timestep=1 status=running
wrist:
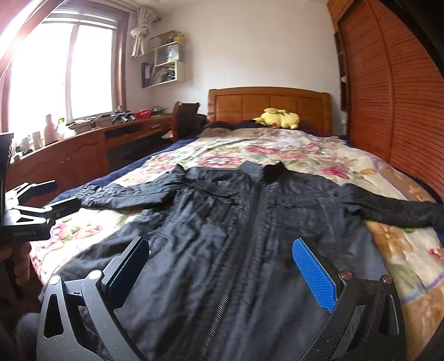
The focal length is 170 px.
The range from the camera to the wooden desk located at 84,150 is 91.3 centimetres.
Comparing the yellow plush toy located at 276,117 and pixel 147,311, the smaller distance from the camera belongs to pixel 147,311.
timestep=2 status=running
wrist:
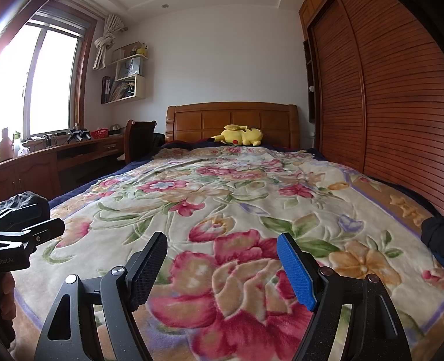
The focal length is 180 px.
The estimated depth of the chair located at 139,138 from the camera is 139.0 centimetres.
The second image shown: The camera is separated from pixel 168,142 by 179.2 centimetres.
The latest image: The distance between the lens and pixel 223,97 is 187.7 centimetres.
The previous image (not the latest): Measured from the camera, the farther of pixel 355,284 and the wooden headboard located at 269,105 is the wooden headboard located at 269,105.
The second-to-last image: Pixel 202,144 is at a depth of 103.1 centimetres.
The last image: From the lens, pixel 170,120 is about 192.6 centimetres away.
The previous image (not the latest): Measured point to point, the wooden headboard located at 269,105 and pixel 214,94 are 65.0 centimetres apart.
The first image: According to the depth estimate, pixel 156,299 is 15.0 centimetres from the camera.
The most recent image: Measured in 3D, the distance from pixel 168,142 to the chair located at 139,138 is 42.8 centimetres.
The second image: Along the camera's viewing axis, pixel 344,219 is 34.5 centimetres out.
